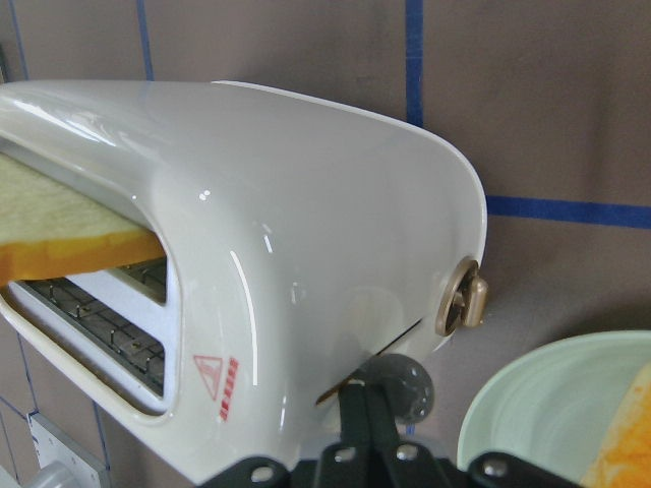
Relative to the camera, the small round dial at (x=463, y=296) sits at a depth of 21.6 cm.
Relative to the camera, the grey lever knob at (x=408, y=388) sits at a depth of 15.4 cm.
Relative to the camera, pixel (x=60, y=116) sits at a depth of 17.2 cm.
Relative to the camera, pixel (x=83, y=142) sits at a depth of 16.3 cm.
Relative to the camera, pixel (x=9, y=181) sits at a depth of 17.7 cm.
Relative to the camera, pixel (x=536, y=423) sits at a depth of 25.8 cm.
